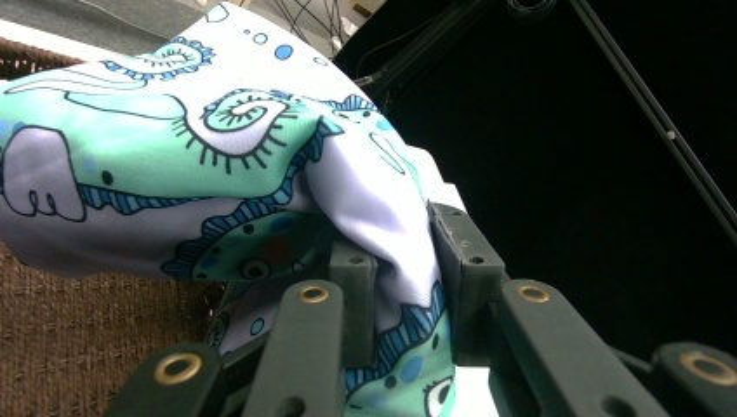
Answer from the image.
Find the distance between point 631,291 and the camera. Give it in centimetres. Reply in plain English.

Depth: 116.8 centimeters.

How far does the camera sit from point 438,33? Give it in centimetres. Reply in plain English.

138.1 centimeters or so.

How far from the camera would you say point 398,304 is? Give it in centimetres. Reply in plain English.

Roughly 8.1 centimeters from the viewpoint.

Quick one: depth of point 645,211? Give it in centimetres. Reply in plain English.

Looks like 113.2 centimeters.

